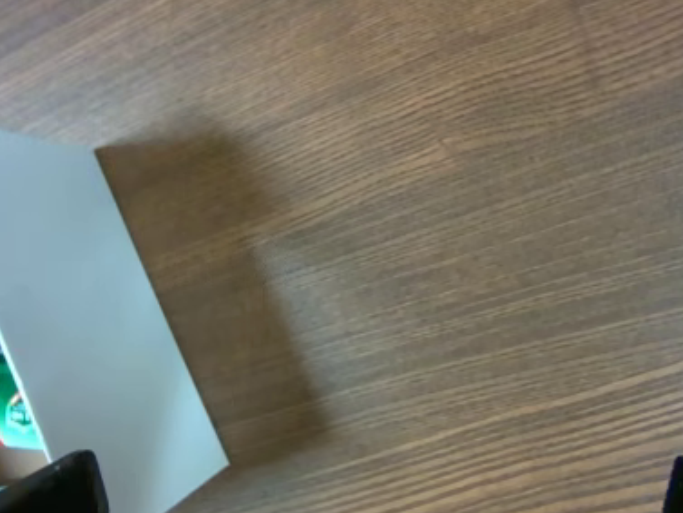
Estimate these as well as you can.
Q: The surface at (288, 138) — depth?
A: It's about 302 mm away.
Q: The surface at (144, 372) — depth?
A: It's about 286 mm away.
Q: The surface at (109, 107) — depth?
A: It's about 332 mm away.
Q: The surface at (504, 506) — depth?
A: It's about 274 mm away.
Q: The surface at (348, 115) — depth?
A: It's about 292 mm away.
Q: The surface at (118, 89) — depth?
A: It's about 330 mm away.
